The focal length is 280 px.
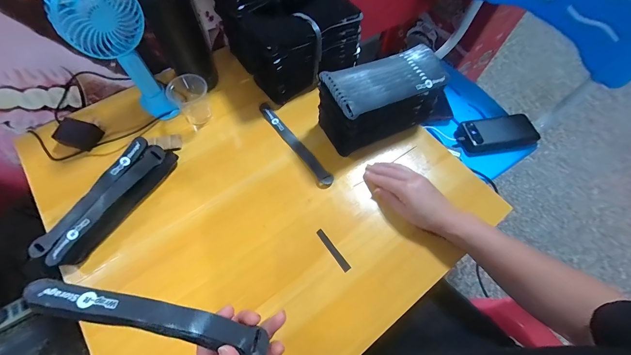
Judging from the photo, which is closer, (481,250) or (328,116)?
(481,250)

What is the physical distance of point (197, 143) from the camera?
19.20 inches

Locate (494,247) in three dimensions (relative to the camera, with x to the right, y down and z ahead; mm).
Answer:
(244, 96, 378)

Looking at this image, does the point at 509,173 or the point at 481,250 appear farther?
the point at 509,173

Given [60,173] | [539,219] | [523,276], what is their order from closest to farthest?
[523,276] < [60,173] < [539,219]

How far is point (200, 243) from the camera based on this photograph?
413 millimetres

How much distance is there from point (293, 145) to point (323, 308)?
26.7 cm

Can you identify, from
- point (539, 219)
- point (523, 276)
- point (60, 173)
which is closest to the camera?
point (523, 276)

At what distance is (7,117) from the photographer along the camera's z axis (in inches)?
19.93

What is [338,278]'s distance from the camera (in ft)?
1.29

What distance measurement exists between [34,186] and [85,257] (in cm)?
17.2

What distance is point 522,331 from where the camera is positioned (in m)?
0.41

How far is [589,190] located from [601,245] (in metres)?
0.29

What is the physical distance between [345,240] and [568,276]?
0.934 feet

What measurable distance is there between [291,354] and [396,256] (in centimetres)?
19.3

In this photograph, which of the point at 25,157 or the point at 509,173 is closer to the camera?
the point at 25,157

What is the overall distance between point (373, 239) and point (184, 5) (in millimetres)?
468

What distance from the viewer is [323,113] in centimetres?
47.6

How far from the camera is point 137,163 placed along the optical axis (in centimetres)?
42.0

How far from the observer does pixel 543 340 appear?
1.276 feet

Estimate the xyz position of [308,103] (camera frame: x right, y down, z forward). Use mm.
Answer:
(-13, -142, 531)

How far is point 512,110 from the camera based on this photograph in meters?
1.51

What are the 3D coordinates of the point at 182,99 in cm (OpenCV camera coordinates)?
(-26.1, -15.3, 54.4)
